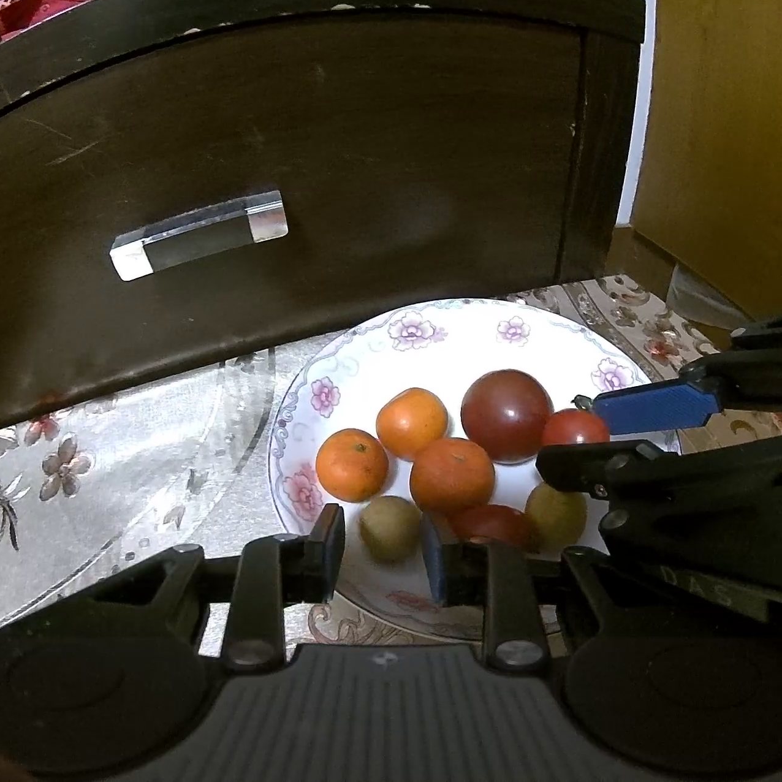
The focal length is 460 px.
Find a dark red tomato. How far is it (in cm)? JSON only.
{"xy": [507, 407], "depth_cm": 18.0}
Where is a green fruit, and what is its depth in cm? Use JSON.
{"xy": [391, 520], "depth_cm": 16.5}
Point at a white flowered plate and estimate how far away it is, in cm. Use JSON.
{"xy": [439, 346], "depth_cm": 24.6}
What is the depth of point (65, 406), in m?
0.247
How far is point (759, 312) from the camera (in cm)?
52.2
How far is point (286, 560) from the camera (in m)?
0.105
